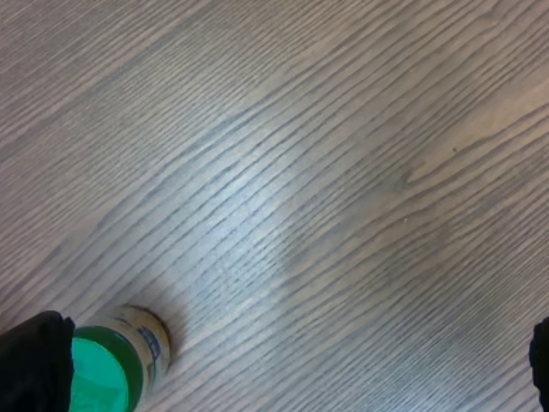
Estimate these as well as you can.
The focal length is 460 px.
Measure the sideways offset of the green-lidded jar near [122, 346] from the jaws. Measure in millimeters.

It comes to 116 millimetres left.

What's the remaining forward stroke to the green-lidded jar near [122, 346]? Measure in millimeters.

It's 133 millimetres.

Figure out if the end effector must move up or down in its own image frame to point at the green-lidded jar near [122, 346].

It's down.

